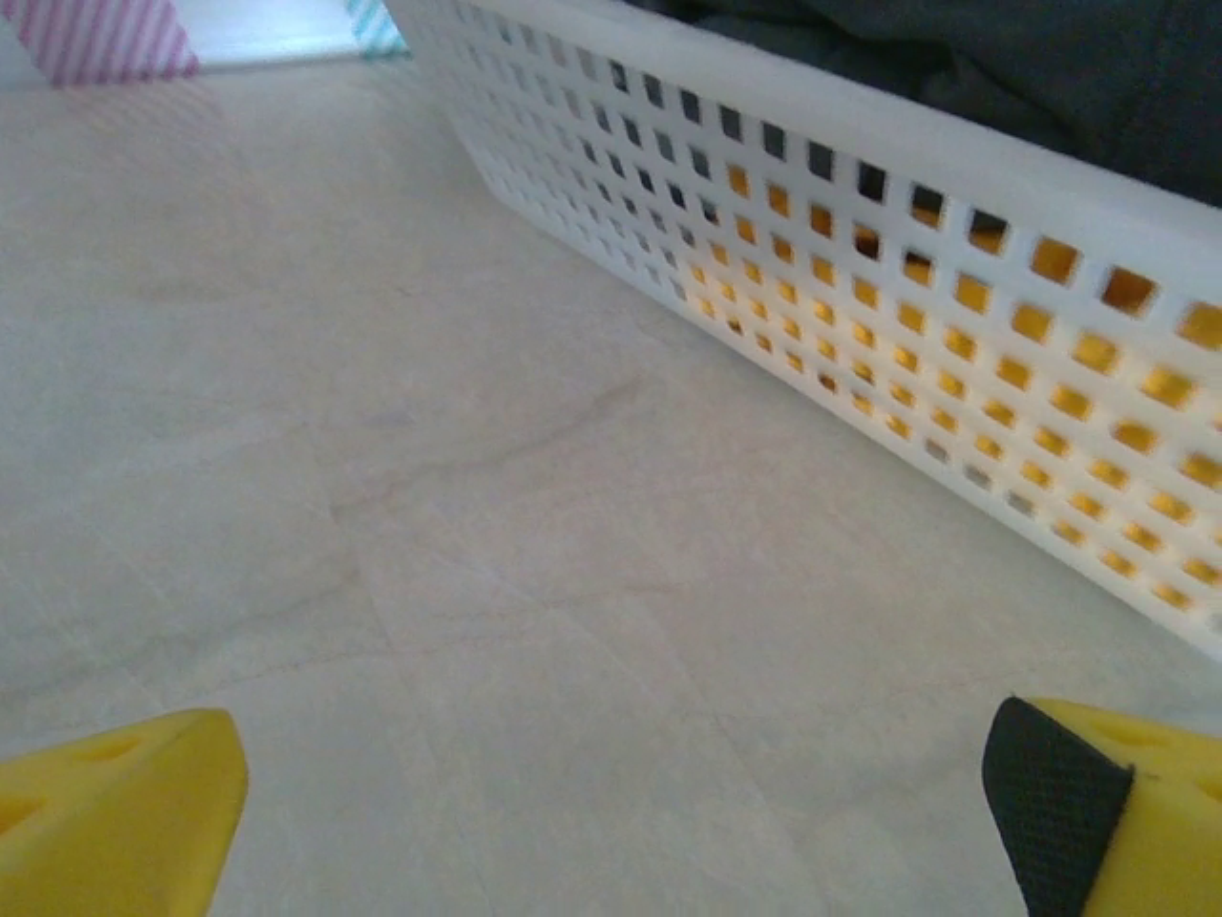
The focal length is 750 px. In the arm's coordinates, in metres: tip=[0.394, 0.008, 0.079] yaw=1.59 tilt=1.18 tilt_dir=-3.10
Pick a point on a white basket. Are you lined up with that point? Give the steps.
White basket: at (898, 128)
Going straight down, the gripper lands at: (635, 872)
Offset right in the picture ≈ 0.049 m
Offset up in the picture ≈ 0.084 m
Picture right, in the arm's axes = (cos(yaw), sin(yaw)) = (cos(1.59), sin(1.59)) = (-0.019, 1.000)
Picture up, in the arm's axes = (-sin(yaw), cos(yaw)) = (-1.000, -0.019)
Move = offset right × picture right + offset up × picture up = 0.049 × (-0.019, 1.000) + 0.084 × (-1.000, -0.019) = (-0.085, 0.047) m
New position = tip + move = (0.394, 0.008) + (-0.085, 0.047) = (0.309, 0.055) m
Distance to move = √((-0.085)² + 0.047²) = 0.097 m
Lined up (within 0.02 m)? 0.097 ≥ 0.02, so no
